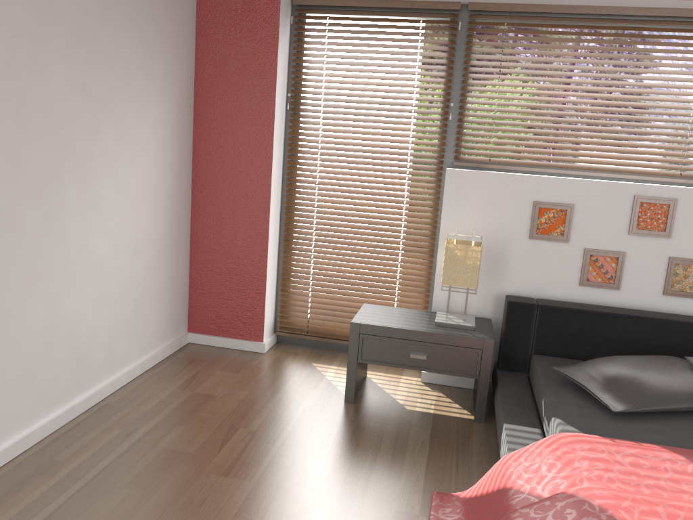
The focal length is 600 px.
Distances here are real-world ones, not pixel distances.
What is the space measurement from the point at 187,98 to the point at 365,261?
1407mm

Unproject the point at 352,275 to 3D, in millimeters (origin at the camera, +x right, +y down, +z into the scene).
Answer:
(35, 94, 3702)

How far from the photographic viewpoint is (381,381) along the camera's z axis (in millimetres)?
3365

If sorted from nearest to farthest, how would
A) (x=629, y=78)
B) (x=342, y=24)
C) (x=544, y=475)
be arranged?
(x=544, y=475)
(x=629, y=78)
(x=342, y=24)

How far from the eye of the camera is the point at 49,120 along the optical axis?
2.33 metres

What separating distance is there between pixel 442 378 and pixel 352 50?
1949mm

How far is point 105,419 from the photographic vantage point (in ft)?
8.80

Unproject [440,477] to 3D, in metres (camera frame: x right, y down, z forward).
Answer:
(0.38, 0.87, 2.41)

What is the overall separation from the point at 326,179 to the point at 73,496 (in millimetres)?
2168

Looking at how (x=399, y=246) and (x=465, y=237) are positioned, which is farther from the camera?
(x=399, y=246)

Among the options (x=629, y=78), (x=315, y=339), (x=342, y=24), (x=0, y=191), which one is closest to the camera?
(x=0, y=191)

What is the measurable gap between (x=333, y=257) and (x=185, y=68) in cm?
138

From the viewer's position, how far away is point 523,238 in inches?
125

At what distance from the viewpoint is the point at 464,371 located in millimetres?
2913

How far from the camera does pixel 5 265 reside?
219 centimetres

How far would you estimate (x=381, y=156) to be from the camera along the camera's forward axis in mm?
3544

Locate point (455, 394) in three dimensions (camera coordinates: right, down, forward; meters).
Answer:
(0.59, 0.73, 3.26)

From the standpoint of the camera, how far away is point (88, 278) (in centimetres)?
269

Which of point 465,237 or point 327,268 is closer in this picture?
point 465,237

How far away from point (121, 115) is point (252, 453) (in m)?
1.65

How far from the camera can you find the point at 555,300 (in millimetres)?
3108

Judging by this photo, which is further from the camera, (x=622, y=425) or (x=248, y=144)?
(x=248, y=144)

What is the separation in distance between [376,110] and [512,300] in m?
1.34
